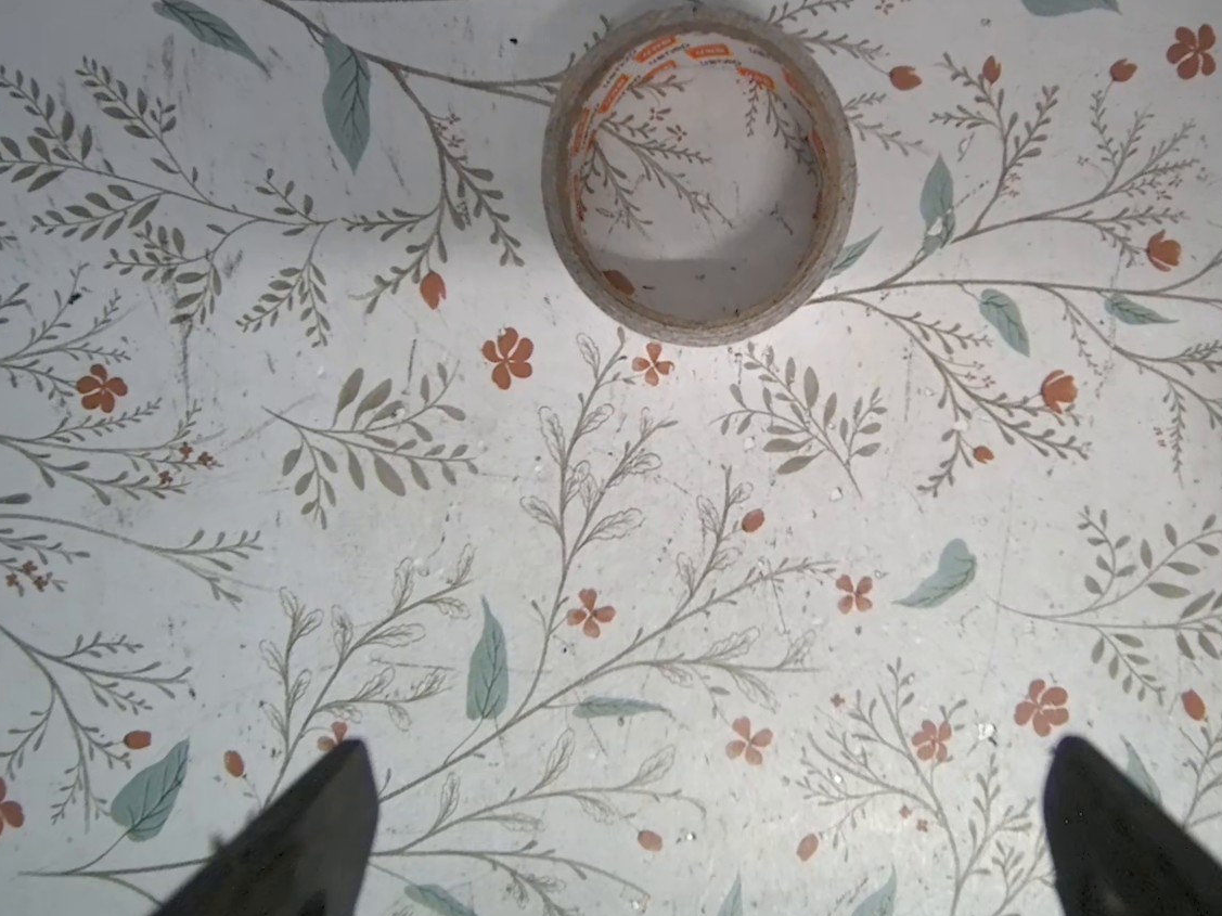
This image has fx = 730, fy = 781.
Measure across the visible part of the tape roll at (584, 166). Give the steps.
Physical size: about 8.9 cm
Opposite edges: (542, 177), (856, 177)
Apparent size = 856 - 542 = 314 px
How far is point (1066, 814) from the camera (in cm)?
8.8
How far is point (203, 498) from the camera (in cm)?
23.0
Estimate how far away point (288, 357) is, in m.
0.231
